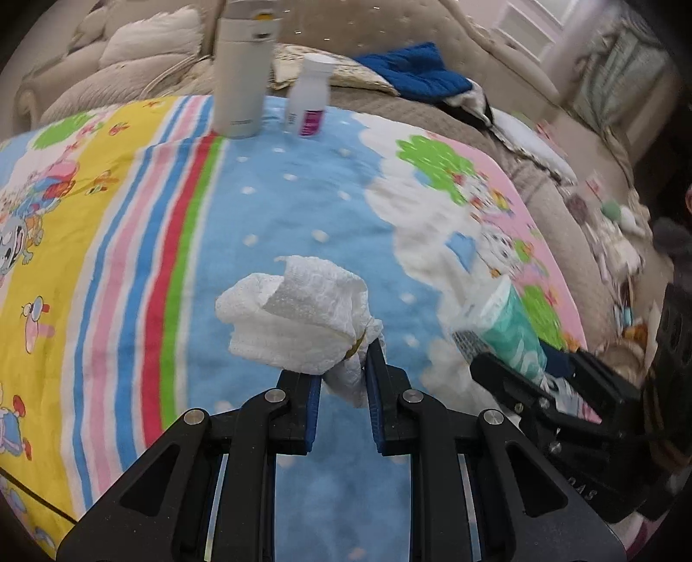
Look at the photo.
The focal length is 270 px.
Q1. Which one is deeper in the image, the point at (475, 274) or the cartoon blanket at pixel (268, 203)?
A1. the point at (475, 274)

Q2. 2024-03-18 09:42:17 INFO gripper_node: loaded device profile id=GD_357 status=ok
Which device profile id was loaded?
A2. The loaded device profile id was GD_357.

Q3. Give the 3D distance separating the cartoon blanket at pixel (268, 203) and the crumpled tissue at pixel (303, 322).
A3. 6.1 inches

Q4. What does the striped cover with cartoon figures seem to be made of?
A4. Soft fabric

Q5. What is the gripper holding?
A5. The gripper is holding a crumpled white tissue or thin cloth.

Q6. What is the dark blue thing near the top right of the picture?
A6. It looks like a dark blue cushion or folded cloth.

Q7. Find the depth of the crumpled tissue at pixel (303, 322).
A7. 3.3 inches

